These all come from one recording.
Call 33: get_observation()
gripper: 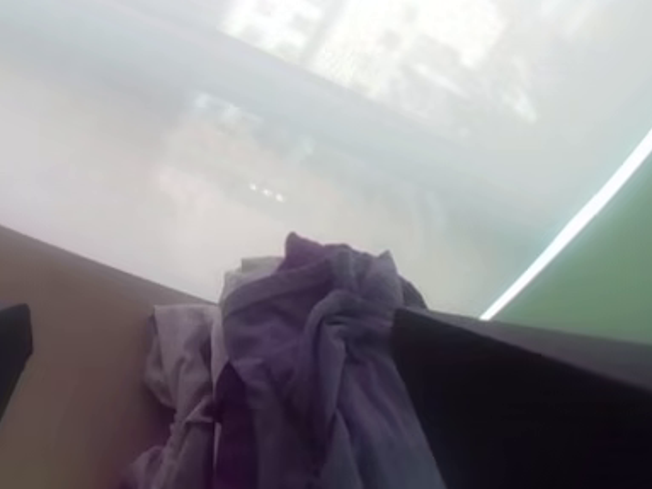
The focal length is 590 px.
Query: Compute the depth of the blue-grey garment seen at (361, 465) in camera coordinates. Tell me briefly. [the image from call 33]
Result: Its depth is about 36.5cm.
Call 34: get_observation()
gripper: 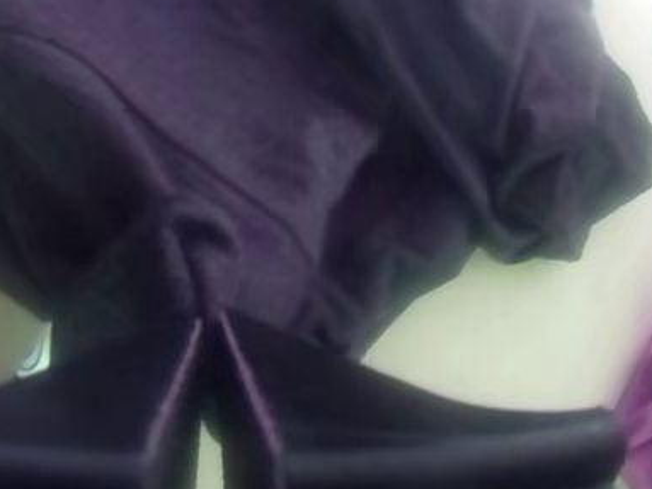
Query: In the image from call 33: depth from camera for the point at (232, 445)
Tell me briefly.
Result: The depth is 40.6cm.
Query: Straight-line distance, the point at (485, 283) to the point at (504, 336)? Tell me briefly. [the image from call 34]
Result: It comes to 2.8cm.
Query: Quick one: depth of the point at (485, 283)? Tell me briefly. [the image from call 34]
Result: The camera is 27.3cm from the point at (485, 283).
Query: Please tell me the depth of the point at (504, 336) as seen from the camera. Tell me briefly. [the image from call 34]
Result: Estimated at 27.2cm.
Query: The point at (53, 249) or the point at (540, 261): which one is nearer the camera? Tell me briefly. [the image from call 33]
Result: The point at (53, 249) is closer.
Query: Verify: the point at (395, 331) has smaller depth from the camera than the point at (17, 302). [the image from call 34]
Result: No
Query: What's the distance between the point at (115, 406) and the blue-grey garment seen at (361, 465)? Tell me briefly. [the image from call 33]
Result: 26.4cm
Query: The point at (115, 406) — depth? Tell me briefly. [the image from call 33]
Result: It's roughly 51.2cm from the lens.
